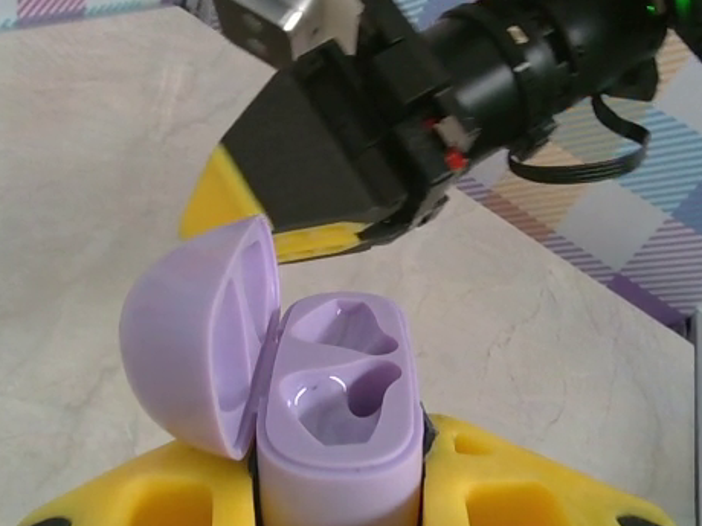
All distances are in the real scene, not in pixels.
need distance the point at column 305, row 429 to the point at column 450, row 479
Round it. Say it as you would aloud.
two centimetres
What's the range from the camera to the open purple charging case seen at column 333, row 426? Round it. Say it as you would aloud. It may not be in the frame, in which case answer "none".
eight centimetres
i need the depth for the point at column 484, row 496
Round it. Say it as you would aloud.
seven centimetres
